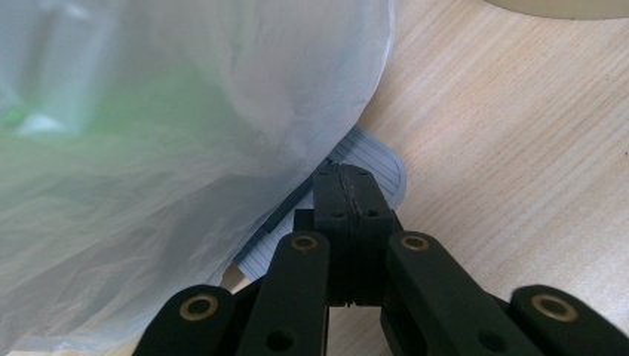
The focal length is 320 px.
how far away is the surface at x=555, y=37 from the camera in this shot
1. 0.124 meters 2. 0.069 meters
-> 1.
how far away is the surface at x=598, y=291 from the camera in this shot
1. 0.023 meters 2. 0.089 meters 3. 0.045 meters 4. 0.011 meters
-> 2.
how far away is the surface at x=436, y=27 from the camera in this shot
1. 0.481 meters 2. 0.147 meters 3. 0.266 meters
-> 2.
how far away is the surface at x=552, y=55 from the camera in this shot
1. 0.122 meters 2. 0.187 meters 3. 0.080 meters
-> 1.
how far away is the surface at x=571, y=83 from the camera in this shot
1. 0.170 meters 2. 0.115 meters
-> 2.
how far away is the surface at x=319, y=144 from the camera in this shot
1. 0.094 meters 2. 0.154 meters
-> 1.
